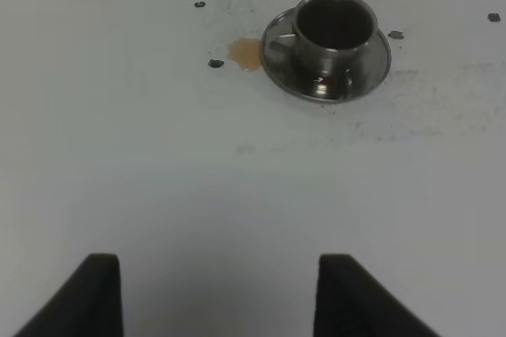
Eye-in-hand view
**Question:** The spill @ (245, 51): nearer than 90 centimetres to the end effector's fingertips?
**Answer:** Yes.

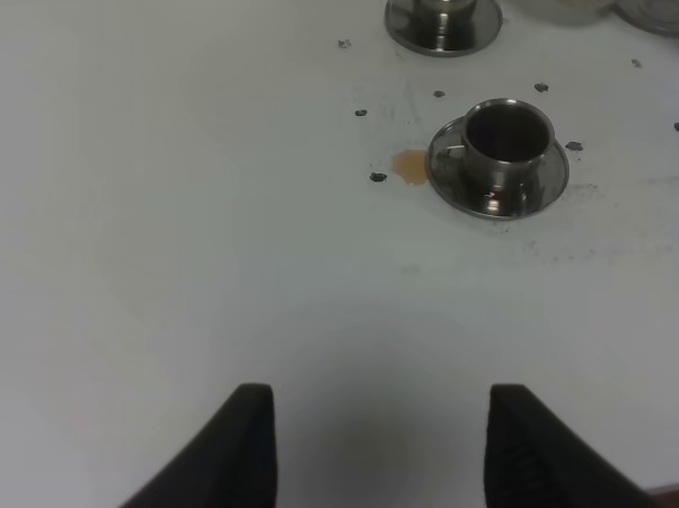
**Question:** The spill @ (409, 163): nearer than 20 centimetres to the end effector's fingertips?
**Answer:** No.

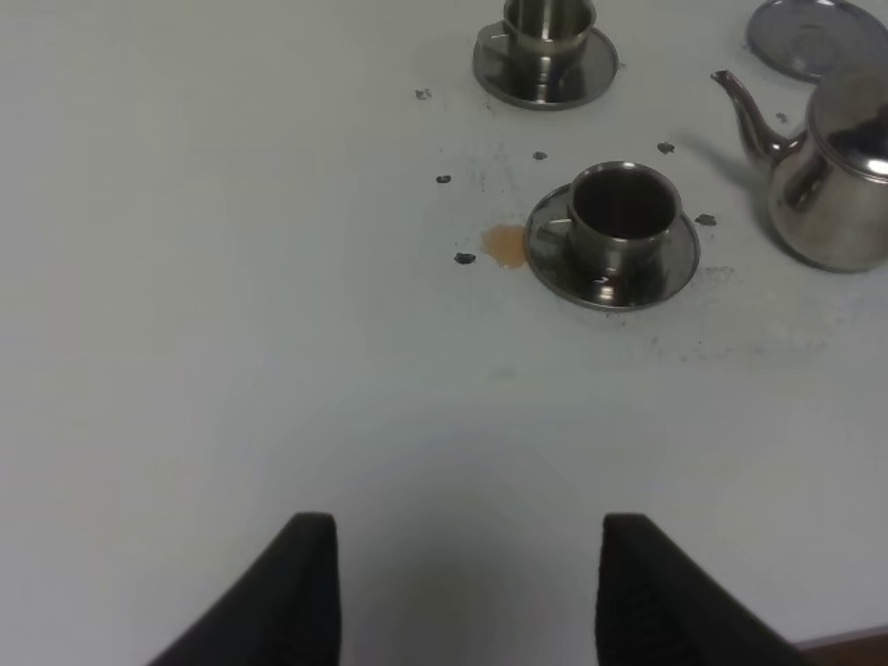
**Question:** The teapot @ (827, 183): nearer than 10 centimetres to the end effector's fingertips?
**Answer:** No.

